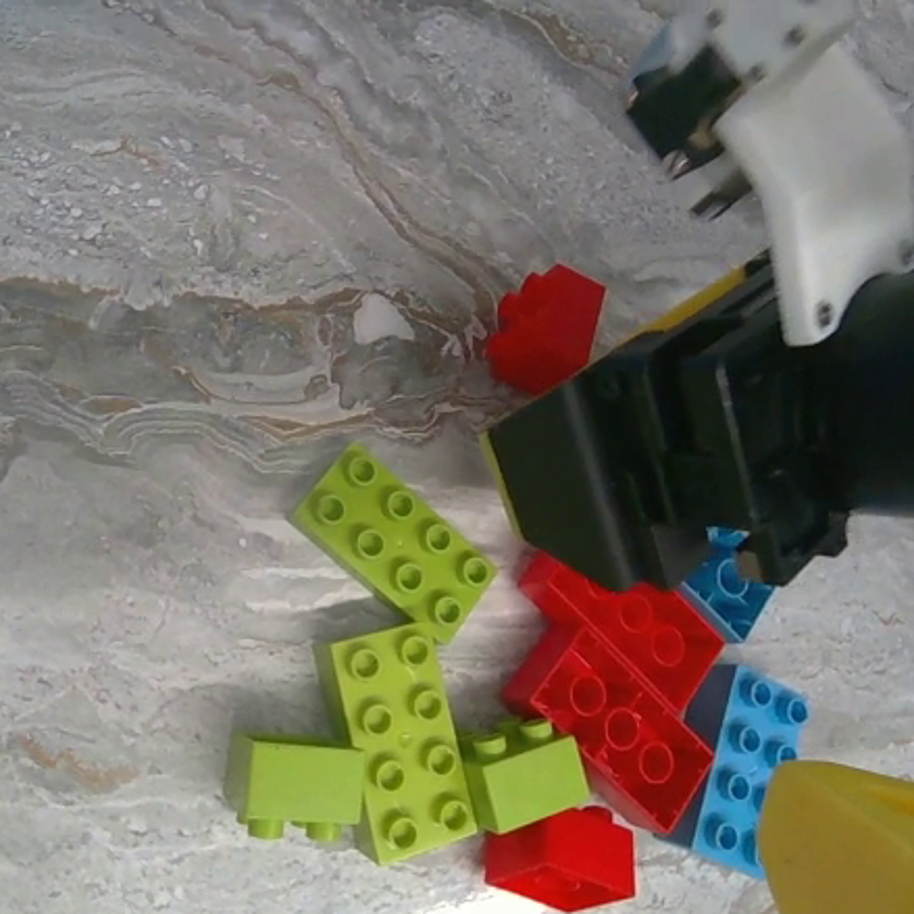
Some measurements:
Prompt: To grab the lime green brick seen at (365, 519) from the side while staying clear of the red plastic brick seen at (569, 862), approach from its left or right side, camera's view?
Response: left

Prompt: Which direction would be a mistaken instruction for sliding from the red plastic brick seen at (569, 862) over to the lime green brick seen at (365, 519) in this image, right or left?
Response: right

Prompt: If objects were handed over in order from the top of the image to the bottom, which of the lime green brick seen at (365, 519) or the red plastic brick seen at (569, 862) would be handed over last?
Response: the red plastic brick

